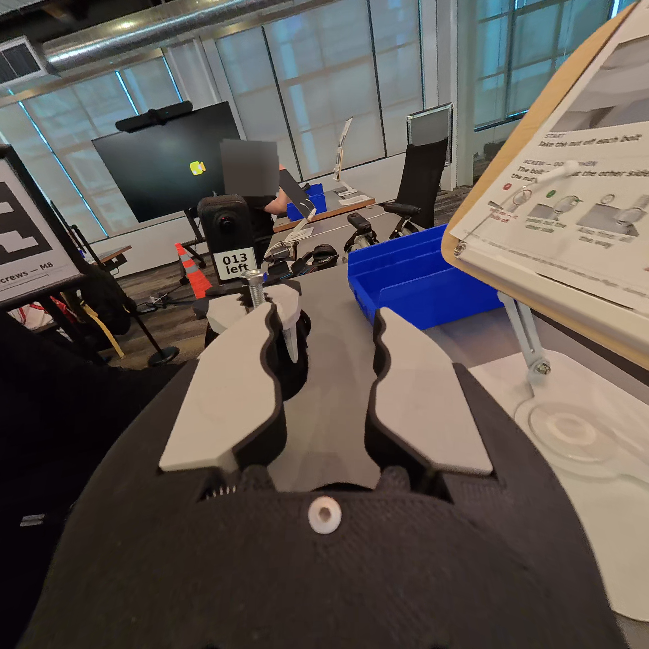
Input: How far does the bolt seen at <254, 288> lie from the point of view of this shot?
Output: About 6.2 in.
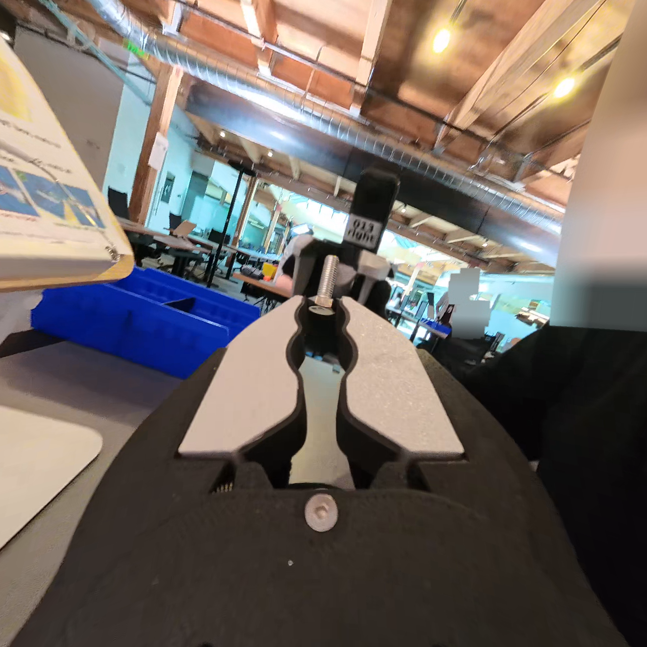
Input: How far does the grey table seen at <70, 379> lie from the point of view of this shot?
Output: About 12.6 in.
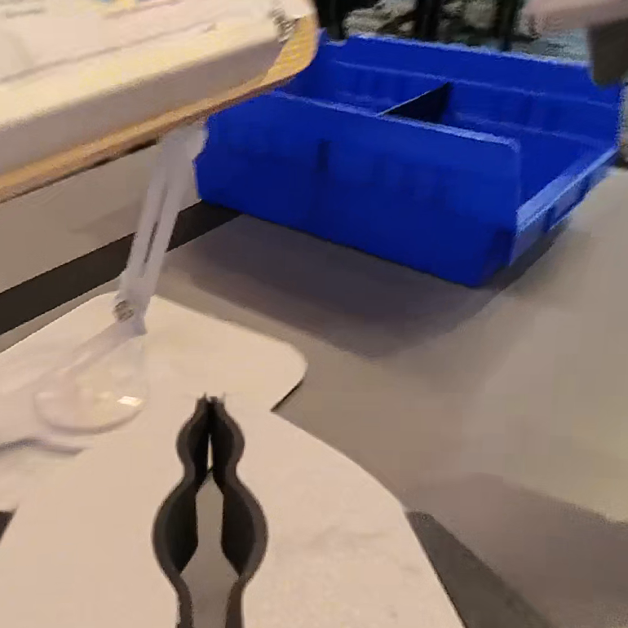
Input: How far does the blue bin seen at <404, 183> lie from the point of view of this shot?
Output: About 19.4 in.
